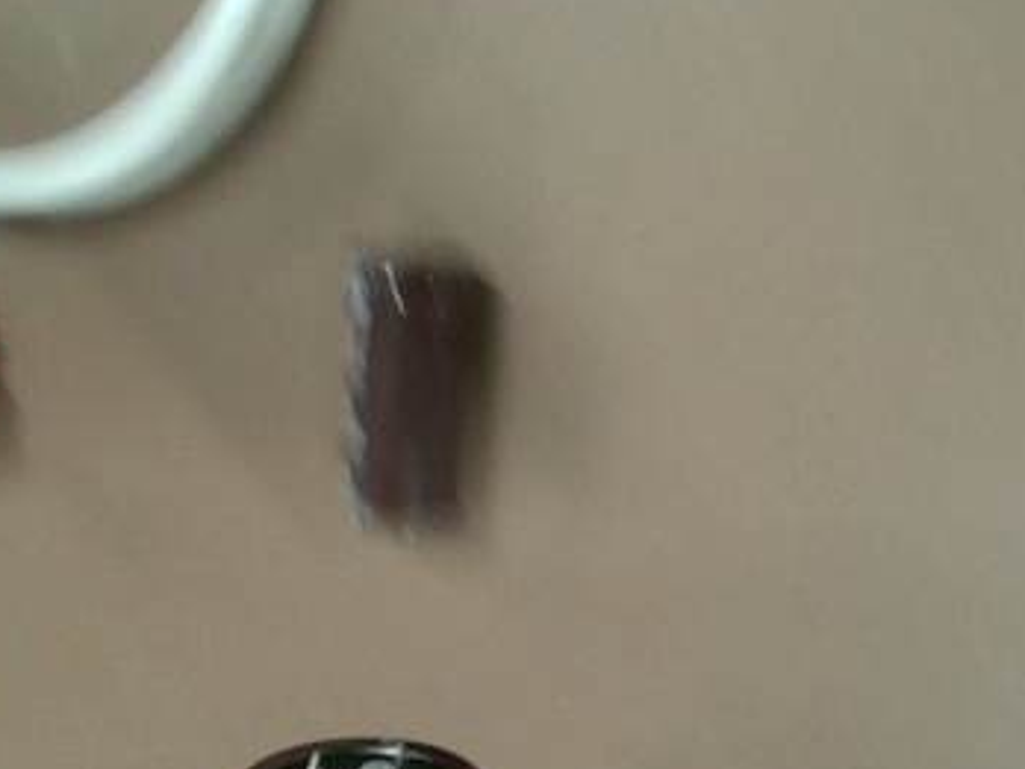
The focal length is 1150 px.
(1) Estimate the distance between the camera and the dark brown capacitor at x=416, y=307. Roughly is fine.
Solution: 10 inches
